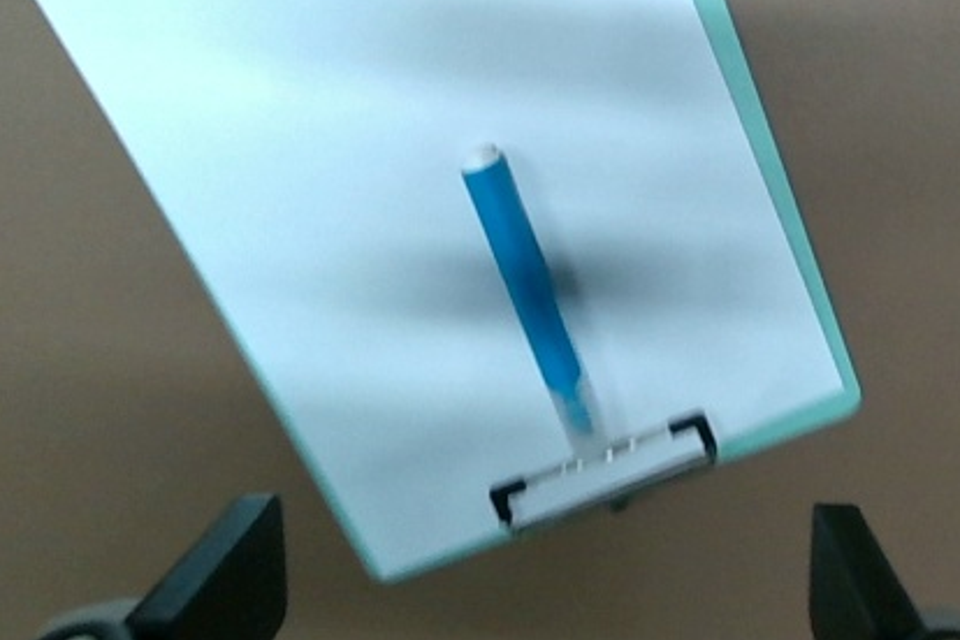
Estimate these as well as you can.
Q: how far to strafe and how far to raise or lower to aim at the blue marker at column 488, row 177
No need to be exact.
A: 3 cm left, 5 cm up
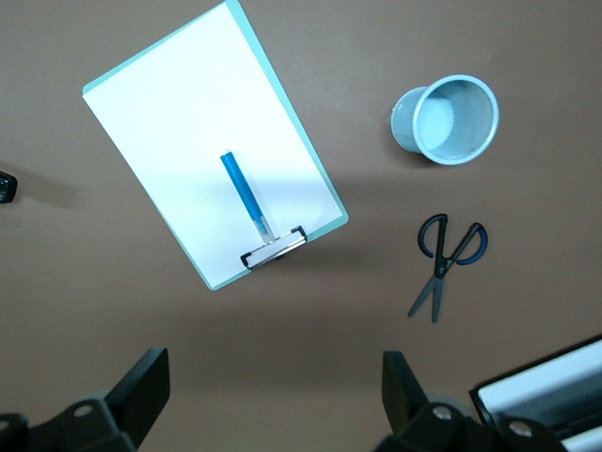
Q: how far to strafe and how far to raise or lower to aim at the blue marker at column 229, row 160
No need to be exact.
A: 8 cm left, 11 cm up
